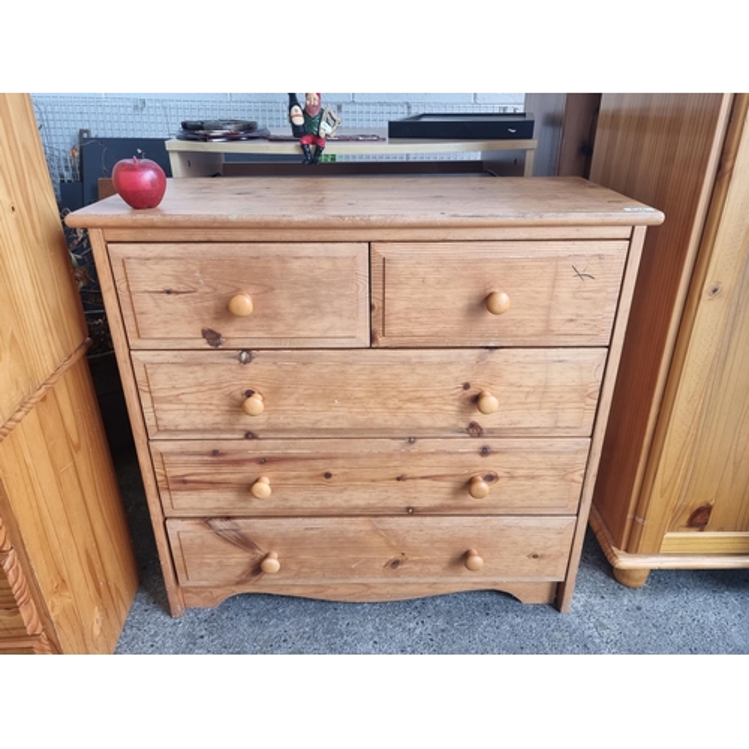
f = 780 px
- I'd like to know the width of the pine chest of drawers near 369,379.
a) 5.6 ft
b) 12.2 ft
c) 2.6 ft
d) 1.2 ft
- c
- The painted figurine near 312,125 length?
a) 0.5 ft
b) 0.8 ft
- a
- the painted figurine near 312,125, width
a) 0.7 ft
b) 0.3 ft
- b
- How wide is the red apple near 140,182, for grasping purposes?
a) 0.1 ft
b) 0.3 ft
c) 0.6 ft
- b
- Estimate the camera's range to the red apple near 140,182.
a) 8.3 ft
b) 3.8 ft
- b
